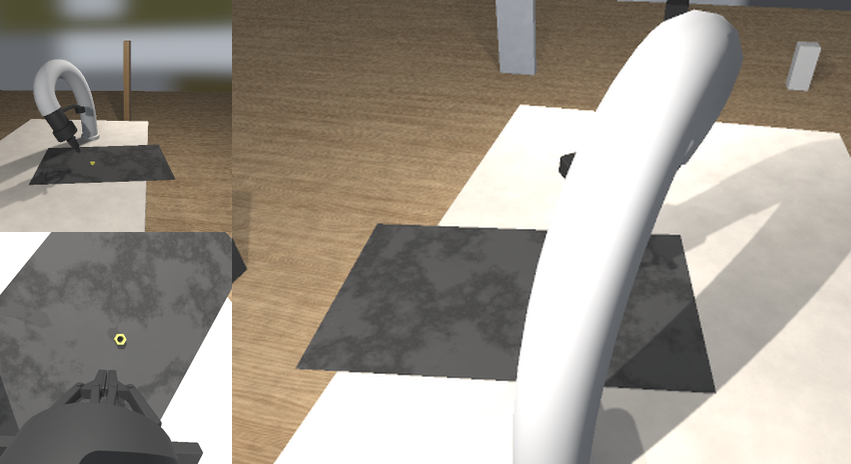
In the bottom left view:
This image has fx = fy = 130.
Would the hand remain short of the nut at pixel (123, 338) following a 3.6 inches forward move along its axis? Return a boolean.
False
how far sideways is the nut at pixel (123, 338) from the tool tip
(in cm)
Right by 2.0 centimetres.
